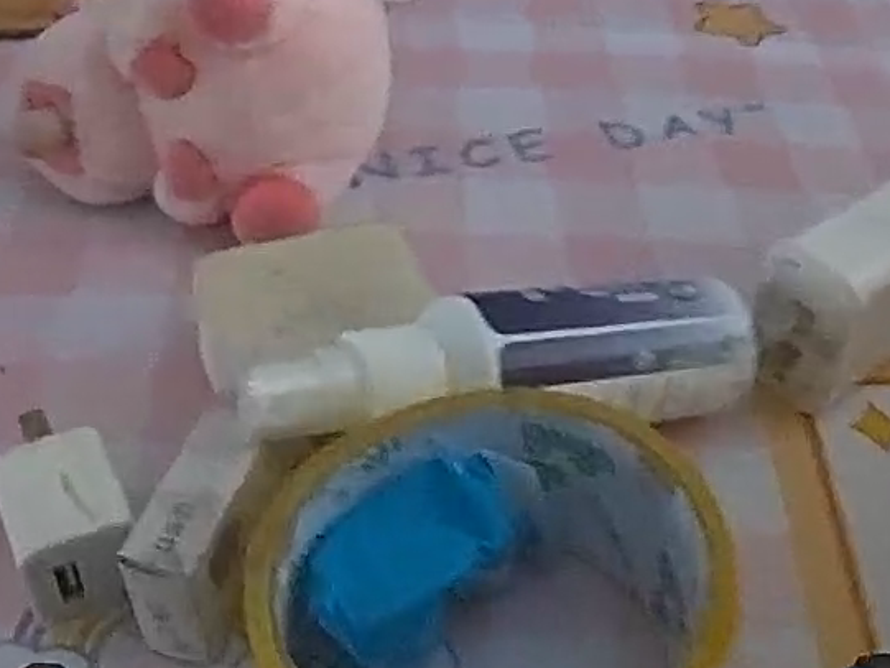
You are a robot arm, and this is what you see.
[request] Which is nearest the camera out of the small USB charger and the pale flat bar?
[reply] The small USB charger.
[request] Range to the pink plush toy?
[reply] 29.6 cm.
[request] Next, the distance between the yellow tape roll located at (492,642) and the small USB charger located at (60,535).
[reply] 8.8 cm.
